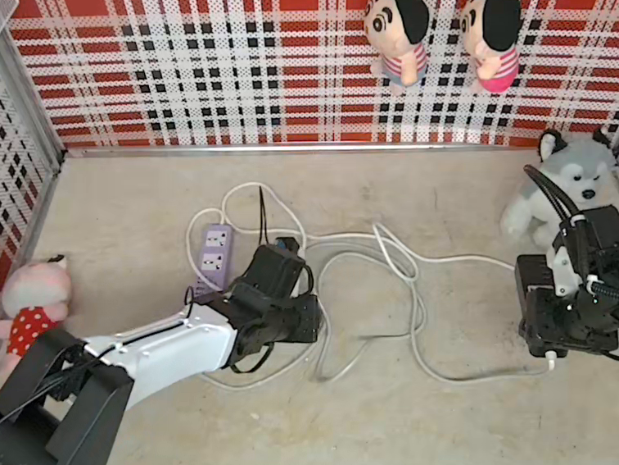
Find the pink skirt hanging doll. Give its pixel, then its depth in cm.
(491, 21), 94.9 cm
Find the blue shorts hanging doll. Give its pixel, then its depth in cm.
(397, 16), 92.5 cm
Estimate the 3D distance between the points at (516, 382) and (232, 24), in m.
0.76
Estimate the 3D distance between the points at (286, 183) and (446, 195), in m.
0.31
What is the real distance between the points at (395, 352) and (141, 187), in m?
0.58
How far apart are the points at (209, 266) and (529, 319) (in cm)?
53.2
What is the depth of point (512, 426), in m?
0.88
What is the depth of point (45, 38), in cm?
107.4
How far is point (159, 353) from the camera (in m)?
0.55
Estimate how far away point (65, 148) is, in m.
1.28
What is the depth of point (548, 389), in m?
0.91
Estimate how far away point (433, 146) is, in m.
1.29
